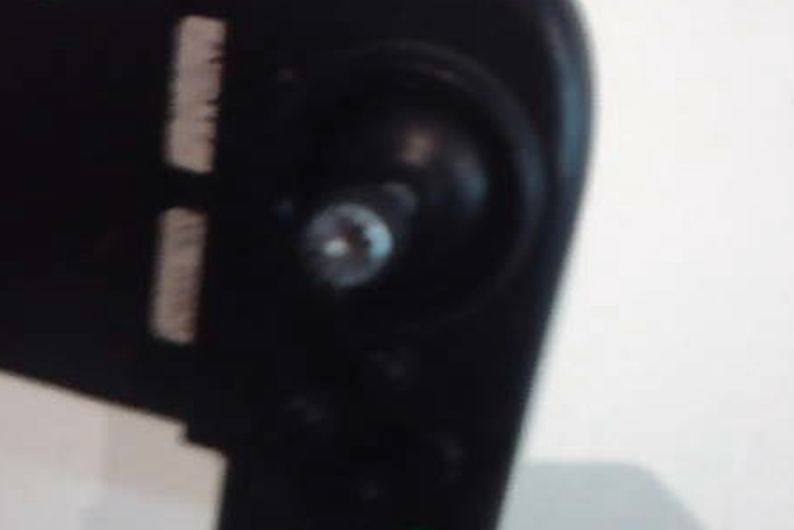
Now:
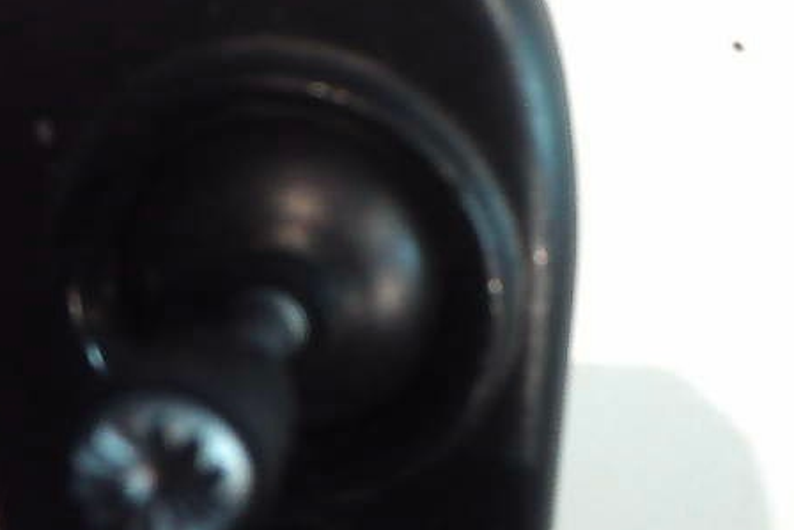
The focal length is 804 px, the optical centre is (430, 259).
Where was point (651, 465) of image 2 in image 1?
[665, 400]
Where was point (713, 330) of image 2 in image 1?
[727, 299]
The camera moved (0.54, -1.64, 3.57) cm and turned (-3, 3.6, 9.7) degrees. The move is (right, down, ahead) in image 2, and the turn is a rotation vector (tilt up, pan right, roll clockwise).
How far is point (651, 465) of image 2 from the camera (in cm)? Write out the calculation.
In image 1: (665, 400)
Lens distortion: small
Corrected for the turn = (665, 400) rotated by (3, -3.6, -9.7) degrees = (626, 319)
Disparity in y = 319 - 465 = -146 px
Pixels from centre = 319 - 259 = 60 px
Depth = (focal length * move down - pixels from centre * move ahead) / disparity = (804 * (-1.64) - 60 * 3.57) / (-146) = (-1318.56 - 214.2) / (-146) = -1532.76 / (-146) = 10.5 cm
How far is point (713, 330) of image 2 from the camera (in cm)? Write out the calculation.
In image 1: (727, 299)
Lens distortion: small
Corrected for the turn = (727, 299) rotated by (3, -3.6, -9.7) degrees = (670, 211)
Disparity in y = 211 - 330 = -119 px
Pixels from centre = 211 - 259 = -48 px
Depth = (focal length * move down - pixels from centre * move ahead) / disparity = (804 * (-1.64) - (-48) * 3.57) / (-119) = (-1318.56 - (-171.36)) / (-119) = -1147.2 / (-119) = 9.6 cm
